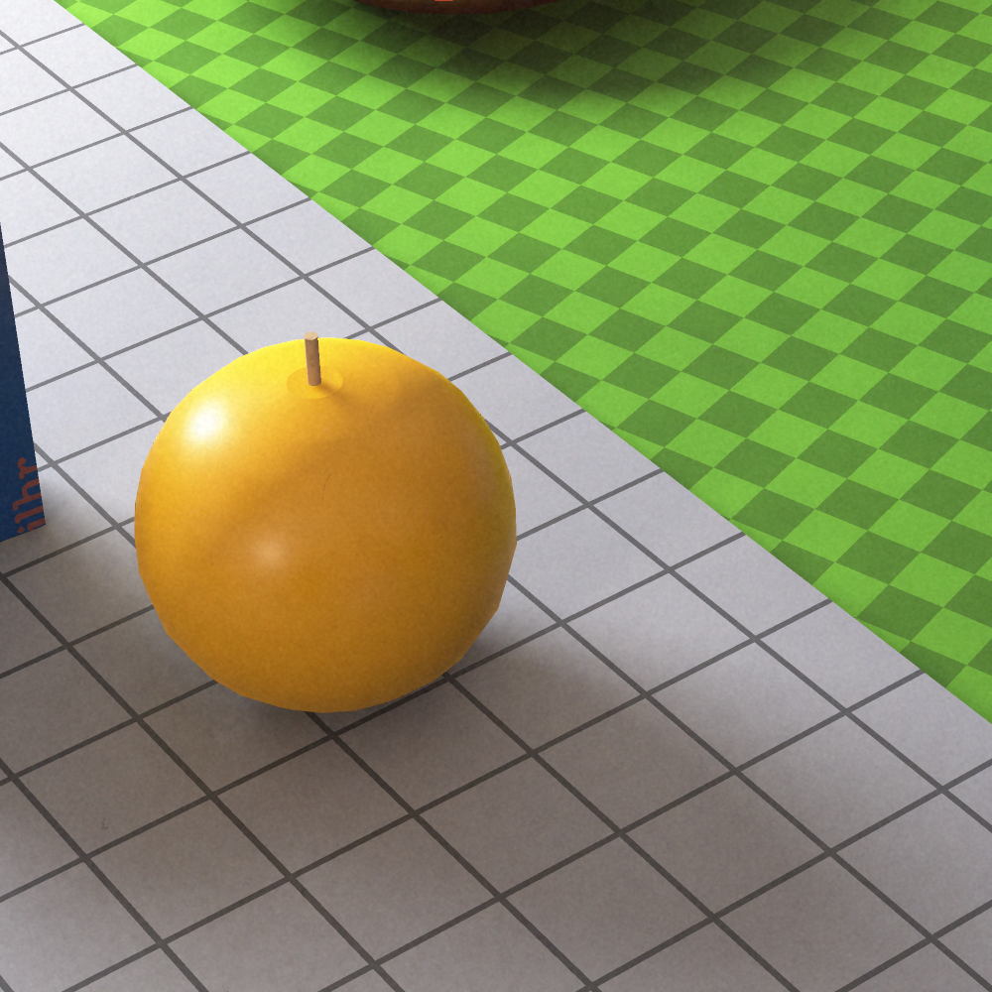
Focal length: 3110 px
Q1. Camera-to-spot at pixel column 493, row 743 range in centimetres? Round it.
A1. approximately 58 cm

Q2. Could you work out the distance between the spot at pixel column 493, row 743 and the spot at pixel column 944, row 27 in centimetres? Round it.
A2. approximately 29 cm

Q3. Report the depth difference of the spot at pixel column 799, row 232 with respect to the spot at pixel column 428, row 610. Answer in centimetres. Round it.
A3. approximately 17 cm

